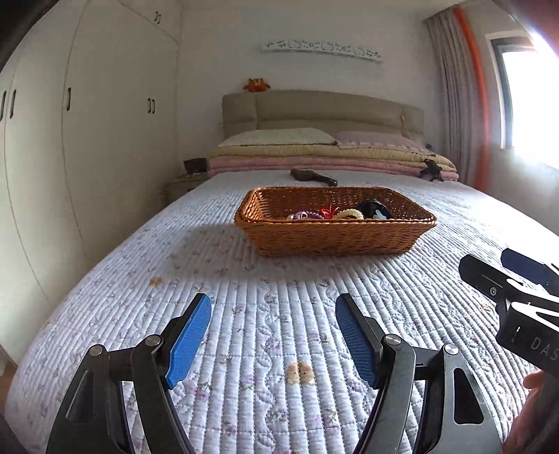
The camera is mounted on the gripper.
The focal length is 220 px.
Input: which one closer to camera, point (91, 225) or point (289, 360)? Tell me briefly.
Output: Point (289, 360), I think.
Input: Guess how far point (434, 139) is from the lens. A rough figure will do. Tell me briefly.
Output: 166 centimetres from the camera.
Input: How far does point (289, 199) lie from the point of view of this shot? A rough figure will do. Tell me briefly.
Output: About 41 centimetres.
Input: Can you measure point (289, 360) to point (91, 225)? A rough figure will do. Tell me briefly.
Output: Somewhere around 121 centimetres.
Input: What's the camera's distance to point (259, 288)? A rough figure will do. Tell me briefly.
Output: Roughly 24 centimetres from the viewpoint.
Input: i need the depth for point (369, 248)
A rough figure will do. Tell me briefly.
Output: Maybe 28 centimetres.
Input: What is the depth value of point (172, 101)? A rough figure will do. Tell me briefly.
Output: Estimated at 155 centimetres.
